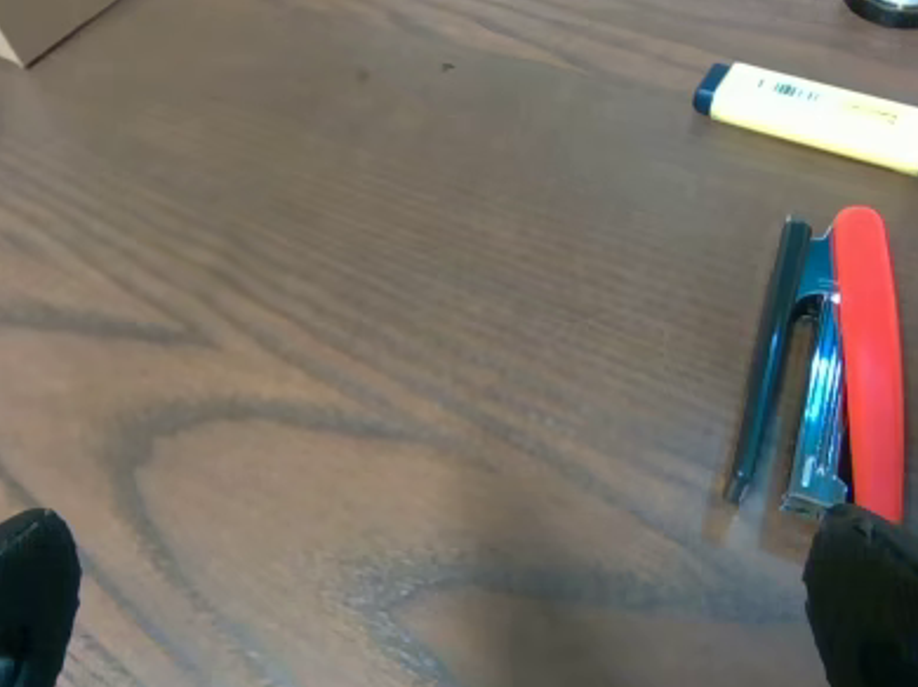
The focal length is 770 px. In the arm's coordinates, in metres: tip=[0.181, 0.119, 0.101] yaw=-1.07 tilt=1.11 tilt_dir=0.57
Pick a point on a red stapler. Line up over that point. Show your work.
Red stapler: pixel (832, 269)
Spot straight below the gripper: below the image
Error right in the image: about 0.107 m
Error up in the image: about 0.116 m
Image right, in the arm's axes = (cos(yaw), sin(yaw)) = (cos(-1.07), sin(-1.07)) = (0.480, -0.877)
Image up, in the arm's axes = (-sin(yaw), cos(yaw)) = (0.877, 0.480)
Move = error right * image right + error up * image up = 0.107 * (0.480, -0.877) + 0.116 * (0.877, 0.480) = (0.153, -0.038) m
Target = tip + move = (0.181, 0.119) + (0.153, -0.038) = (0.334, 0.081) m
Distance to move = sqrt(0.153^2 + (-0.038)^2) = 0.158 m
Lined up before moving (within 0.02 m)? 0.158 >= 0.02, so no
